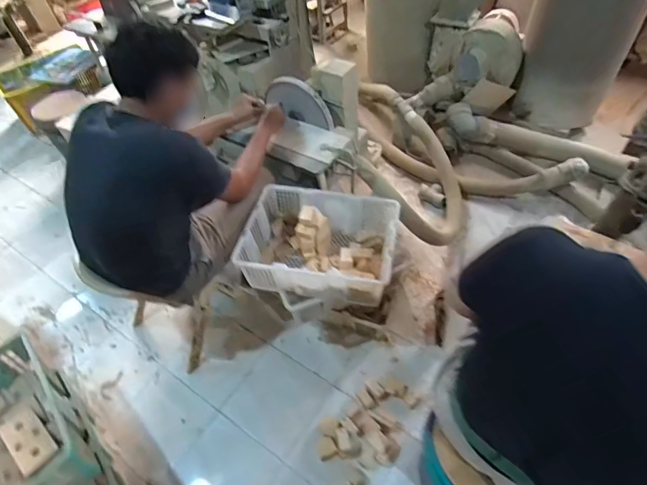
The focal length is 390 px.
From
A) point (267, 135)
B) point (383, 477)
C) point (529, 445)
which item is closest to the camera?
point (529, 445)

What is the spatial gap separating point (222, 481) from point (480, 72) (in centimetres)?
217.3

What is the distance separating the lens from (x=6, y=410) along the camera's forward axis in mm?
1169

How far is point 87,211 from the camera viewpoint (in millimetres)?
1124

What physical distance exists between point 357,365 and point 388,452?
0.294 meters

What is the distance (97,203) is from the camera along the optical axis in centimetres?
111.6

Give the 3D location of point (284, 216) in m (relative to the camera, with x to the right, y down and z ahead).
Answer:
(-0.147, -0.098, 1.487)

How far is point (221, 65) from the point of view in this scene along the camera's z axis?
1.870 metres

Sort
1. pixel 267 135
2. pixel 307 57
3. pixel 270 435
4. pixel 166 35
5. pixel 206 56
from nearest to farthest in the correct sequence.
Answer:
pixel 166 35 → pixel 270 435 → pixel 267 135 → pixel 206 56 → pixel 307 57

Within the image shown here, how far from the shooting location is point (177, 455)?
134.3cm

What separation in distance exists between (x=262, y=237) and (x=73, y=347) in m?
0.962

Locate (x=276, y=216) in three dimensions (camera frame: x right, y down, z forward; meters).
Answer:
(-0.170, -0.093, 1.421)

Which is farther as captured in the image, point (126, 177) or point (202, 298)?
point (202, 298)

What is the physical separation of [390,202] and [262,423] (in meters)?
0.893

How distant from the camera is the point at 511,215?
73.01 inches

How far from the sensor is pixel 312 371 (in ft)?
4.794

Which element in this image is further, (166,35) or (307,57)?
(307,57)

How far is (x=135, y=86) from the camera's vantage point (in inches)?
40.96

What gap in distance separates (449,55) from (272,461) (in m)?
2.203

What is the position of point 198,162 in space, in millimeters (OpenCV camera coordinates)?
(-392, -250, 1235)

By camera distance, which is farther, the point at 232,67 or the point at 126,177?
the point at 232,67

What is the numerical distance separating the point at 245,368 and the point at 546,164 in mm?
1768

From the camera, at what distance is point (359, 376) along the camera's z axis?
54.85 inches
